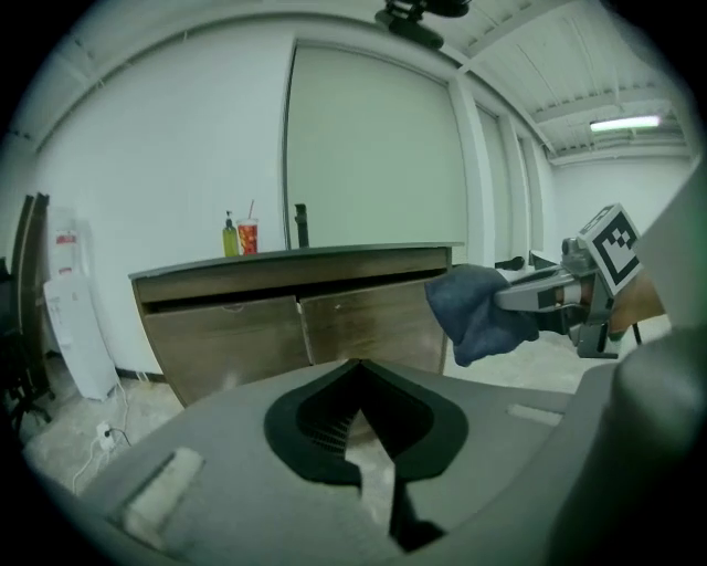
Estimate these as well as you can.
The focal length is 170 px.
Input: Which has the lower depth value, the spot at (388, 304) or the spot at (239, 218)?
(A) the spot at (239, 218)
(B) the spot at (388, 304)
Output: B
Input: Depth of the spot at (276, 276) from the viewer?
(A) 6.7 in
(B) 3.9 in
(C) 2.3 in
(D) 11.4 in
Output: D
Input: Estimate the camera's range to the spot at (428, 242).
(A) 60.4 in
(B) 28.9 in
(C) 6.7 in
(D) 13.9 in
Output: D
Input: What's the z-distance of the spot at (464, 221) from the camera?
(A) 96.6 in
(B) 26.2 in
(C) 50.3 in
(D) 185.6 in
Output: C
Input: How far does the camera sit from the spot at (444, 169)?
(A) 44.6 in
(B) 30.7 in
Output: A
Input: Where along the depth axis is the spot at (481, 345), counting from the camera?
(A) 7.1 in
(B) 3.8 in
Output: A
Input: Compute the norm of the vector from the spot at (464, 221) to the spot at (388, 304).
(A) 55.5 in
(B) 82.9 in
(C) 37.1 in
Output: A
